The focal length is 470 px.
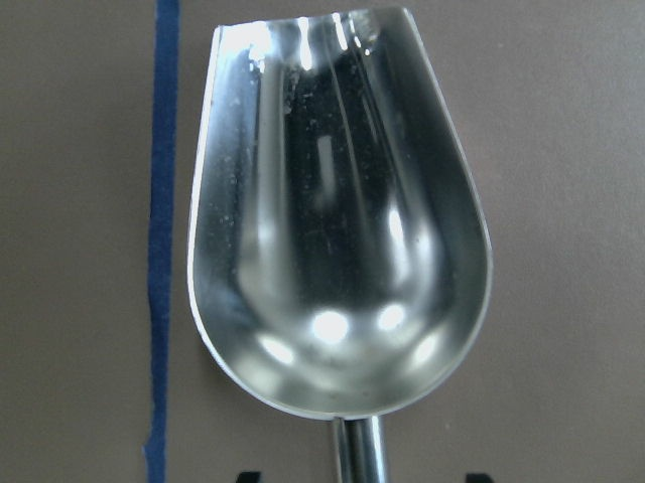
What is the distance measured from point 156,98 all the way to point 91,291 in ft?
0.278

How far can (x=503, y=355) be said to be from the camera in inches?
7.72

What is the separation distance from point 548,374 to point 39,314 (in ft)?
0.705

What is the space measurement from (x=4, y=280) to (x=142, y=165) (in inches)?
2.95

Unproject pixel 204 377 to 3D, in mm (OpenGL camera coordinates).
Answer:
(-50, -58, -195)

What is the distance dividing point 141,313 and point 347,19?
145 mm

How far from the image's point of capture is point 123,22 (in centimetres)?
19.0

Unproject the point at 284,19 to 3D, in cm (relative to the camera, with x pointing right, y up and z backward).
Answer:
(-1.5, 8.8, -18.5)

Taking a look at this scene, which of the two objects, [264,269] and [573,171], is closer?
[264,269]

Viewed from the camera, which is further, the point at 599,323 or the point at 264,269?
the point at 599,323

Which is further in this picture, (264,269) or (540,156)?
(540,156)

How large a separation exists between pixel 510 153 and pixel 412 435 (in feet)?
0.411

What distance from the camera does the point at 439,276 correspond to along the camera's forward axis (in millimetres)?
166

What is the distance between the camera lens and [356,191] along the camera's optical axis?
170 millimetres

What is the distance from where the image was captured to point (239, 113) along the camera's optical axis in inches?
6.74

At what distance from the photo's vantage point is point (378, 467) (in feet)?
0.638

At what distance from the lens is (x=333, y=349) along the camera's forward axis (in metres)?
0.155

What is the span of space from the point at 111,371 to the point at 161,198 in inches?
2.98

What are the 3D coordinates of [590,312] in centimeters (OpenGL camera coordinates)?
(11.2, -3.1, -19.6)

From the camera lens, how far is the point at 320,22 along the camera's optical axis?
0.180 m

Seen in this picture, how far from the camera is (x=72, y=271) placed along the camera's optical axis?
0.634ft
